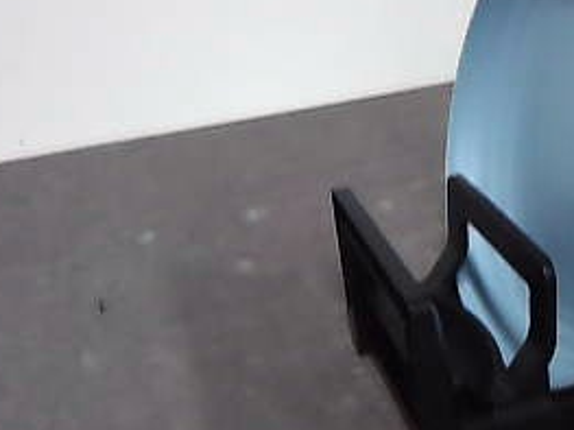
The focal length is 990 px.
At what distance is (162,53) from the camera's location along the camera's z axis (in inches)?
30.67

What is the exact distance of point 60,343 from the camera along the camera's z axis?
49.9 cm

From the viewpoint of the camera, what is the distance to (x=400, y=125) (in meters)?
0.724

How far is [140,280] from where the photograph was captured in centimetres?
55.3

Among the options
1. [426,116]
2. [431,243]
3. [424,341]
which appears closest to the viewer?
[424,341]

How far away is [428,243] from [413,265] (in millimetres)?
24

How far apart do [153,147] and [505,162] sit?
368 mm

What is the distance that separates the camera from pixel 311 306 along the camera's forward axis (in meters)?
0.495

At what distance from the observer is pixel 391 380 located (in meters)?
0.414

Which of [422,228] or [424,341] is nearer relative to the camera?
[424,341]

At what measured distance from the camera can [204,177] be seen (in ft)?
2.234

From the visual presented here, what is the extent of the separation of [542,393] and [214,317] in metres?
0.195

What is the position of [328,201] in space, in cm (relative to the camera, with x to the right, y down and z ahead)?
(2.5, -0.8, 61.6)

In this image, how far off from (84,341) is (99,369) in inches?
1.32

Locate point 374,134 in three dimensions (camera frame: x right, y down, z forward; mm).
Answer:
(62, -58, 712)

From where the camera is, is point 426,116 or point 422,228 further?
point 426,116

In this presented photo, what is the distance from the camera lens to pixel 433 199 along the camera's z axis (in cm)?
59.8

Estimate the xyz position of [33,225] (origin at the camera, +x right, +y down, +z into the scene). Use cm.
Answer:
(-15.4, 0.8, 64.5)

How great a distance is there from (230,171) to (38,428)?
0.290 metres

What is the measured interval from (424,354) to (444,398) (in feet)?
0.068

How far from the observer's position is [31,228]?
2.104 feet

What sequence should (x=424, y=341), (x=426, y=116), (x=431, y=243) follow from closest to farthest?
(x=424, y=341) < (x=431, y=243) < (x=426, y=116)
